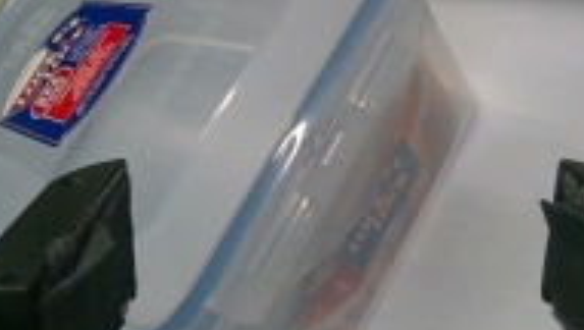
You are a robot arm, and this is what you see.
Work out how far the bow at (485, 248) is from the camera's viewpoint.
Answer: no bow in view
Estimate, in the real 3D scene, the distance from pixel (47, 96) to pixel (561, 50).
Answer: 157 mm
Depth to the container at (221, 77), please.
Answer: 164 mm
